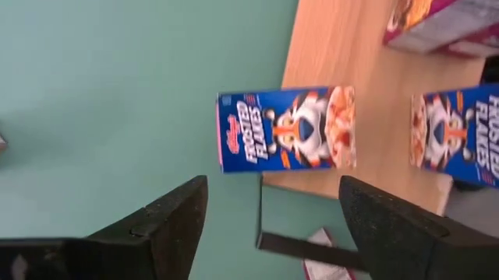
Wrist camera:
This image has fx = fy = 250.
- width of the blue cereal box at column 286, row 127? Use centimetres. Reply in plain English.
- Looks like 6.9 cm.
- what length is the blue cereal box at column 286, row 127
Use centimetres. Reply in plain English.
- About 11.9 cm.
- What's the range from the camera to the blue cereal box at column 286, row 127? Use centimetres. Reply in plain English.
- Looks like 21.8 cm.
